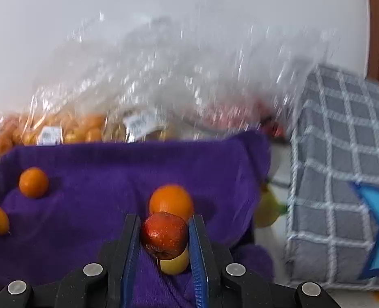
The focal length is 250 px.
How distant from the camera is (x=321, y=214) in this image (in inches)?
8.04

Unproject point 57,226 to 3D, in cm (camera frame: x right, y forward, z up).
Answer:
(-14.1, 23.4, -7.8)

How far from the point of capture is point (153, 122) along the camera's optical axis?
346 millimetres

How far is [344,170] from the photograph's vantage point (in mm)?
239

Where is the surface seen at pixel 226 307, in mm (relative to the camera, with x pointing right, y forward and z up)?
(12, 65, -46)

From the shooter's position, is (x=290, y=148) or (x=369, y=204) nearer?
(x=369, y=204)

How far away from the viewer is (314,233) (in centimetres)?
18.7

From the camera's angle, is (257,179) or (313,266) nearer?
(313,266)

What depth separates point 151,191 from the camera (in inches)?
10.68

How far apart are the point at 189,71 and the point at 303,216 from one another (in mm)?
250

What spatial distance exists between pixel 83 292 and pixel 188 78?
0.331 metres

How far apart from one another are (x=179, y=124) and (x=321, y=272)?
24.5 cm

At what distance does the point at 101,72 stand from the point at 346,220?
15.66 inches

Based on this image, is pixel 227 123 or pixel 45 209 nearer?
pixel 45 209

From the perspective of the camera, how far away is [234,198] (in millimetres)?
247

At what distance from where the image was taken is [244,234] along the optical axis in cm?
18.8

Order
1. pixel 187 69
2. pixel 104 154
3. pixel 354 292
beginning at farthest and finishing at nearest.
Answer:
1. pixel 187 69
2. pixel 104 154
3. pixel 354 292

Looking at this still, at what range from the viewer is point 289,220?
0.686 ft

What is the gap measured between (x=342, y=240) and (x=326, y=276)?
0.040 metres

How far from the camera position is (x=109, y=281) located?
0.230ft

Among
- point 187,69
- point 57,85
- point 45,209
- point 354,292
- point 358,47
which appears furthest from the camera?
point 358,47

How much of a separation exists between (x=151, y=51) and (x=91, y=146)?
6.99 inches

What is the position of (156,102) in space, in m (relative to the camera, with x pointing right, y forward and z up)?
(-0.045, 0.342, 0.072)
